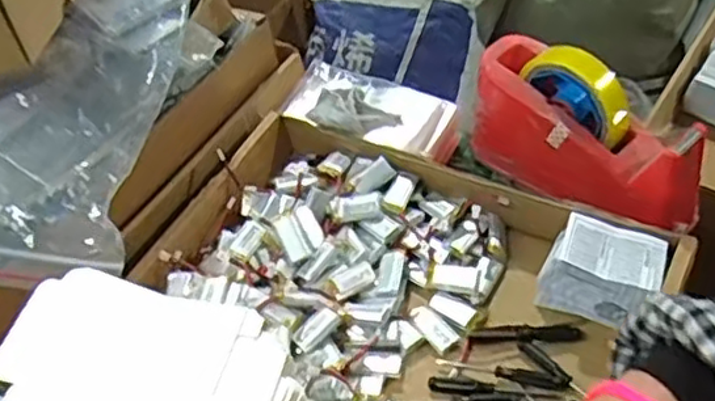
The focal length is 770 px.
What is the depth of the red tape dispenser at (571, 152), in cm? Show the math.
Edge pixels: (475, 88), (698, 203)
Real size ≈ 20.4 cm
Size in the image = √((698 − 475)² + (203 − 88)²) = 251 px
Distance = focal length × real size ÷ size in the image = 770 × 20.4 ÷ 251 = 62.6 cm
